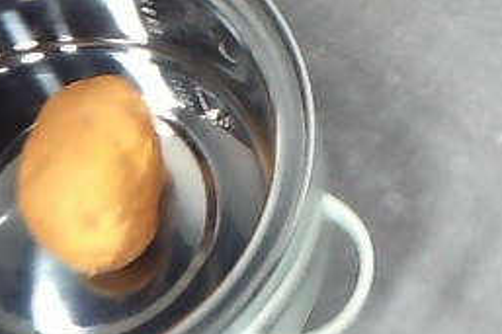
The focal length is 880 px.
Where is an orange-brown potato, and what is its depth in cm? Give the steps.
Position in the image: (92, 174)
Opposite edges: (91, 79), (91, 274)
Size in the image = 274 - 79 = 195 px
Physical size ≈ 9.1 cm
Distance = focal length · physical size / size in the image = 880 · 9.1 / 195 = 41.1 cm
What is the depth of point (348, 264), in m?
0.49
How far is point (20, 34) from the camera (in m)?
0.43
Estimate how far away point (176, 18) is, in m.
0.42
